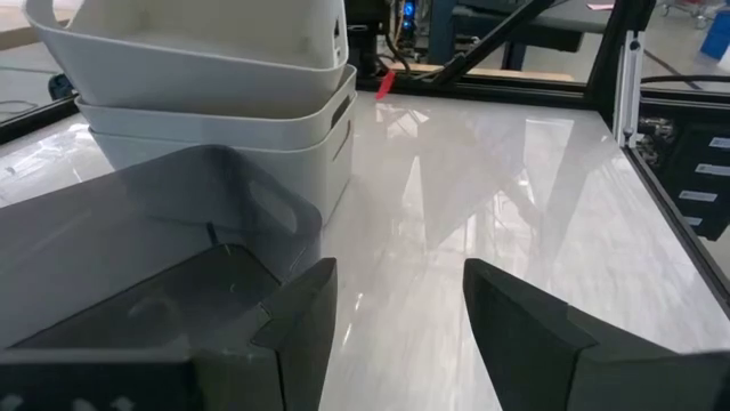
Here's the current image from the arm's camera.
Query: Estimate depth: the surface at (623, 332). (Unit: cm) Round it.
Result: 6 centimetres
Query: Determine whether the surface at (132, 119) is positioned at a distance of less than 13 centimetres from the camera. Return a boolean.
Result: false
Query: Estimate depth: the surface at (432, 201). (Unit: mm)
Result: 346 millimetres
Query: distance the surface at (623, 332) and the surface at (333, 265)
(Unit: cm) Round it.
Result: 6 centimetres
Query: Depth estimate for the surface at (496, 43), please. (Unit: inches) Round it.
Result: 20 inches
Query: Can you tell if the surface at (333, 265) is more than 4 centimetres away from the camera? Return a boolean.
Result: true
